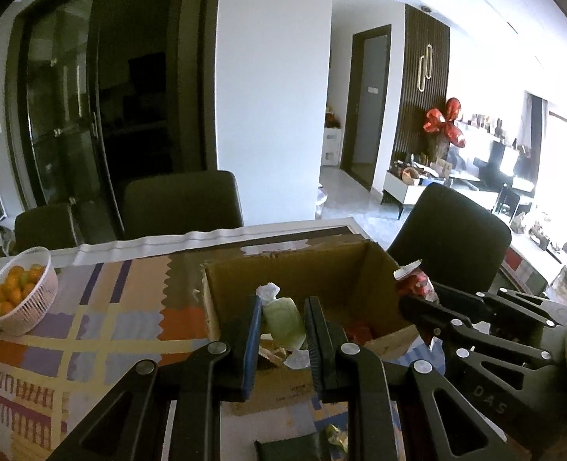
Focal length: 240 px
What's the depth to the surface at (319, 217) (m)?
The surface at (319, 217) sits about 2.138m away.
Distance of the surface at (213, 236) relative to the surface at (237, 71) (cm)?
The distance is about 93.3cm.
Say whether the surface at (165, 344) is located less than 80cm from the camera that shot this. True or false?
true
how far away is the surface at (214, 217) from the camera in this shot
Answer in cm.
About 70.2cm from the camera.
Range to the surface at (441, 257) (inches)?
Looks like 25.6in.
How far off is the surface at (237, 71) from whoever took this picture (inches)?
40.0in, roughly.
